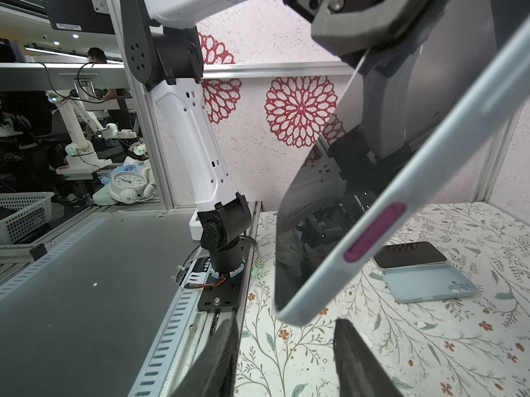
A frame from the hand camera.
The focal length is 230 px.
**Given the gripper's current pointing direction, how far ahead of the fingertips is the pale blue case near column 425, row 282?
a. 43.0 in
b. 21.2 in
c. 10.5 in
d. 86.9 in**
c.

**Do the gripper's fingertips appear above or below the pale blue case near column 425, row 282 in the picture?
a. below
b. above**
a.

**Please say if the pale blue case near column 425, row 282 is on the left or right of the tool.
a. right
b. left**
a.

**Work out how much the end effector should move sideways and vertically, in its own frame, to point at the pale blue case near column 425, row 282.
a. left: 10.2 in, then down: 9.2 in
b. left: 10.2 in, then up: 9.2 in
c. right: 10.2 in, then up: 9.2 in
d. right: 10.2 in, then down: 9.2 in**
d.

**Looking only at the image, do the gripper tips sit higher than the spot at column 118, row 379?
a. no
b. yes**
b.

